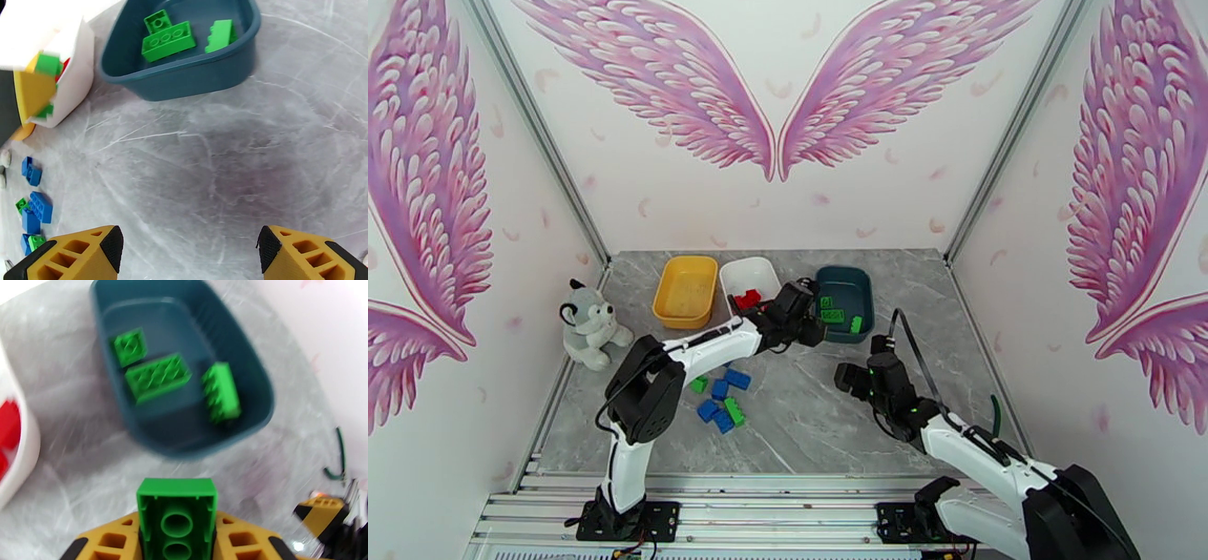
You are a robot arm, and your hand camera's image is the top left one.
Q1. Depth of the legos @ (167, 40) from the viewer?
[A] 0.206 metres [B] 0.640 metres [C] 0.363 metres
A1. [A] 0.206 metres

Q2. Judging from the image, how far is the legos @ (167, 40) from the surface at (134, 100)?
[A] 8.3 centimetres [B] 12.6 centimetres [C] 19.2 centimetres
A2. [A] 8.3 centimetres

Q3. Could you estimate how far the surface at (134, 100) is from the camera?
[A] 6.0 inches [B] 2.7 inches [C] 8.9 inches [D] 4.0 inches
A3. [C] 8.9 inches

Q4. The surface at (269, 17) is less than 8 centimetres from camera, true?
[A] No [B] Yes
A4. [A] No

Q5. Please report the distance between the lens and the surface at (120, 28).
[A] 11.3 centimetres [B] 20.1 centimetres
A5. [B] 20.1 centimetres

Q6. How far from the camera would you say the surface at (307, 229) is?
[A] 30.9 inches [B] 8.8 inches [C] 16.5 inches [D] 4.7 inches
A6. [D] 4.7 inches

